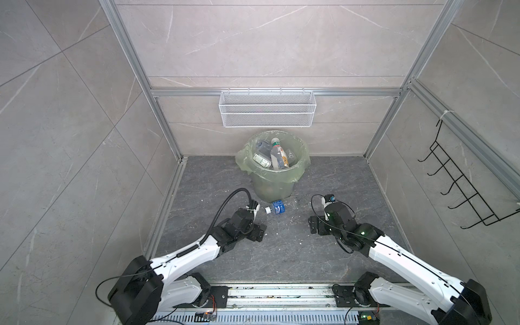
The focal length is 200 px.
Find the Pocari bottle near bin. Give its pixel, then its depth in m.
(278, 207), 0.938 m
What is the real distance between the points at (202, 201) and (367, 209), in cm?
84.5
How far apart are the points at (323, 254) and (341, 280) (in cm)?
11.6
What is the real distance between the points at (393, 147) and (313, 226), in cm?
67.6
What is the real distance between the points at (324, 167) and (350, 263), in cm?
53.6
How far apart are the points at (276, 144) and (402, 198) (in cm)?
68.9
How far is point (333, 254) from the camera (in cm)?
86.0
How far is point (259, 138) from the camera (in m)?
0.944
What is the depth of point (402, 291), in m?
0.562
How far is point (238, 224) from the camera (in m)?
0.635
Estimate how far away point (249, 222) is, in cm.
66.5
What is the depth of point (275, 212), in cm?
94.0
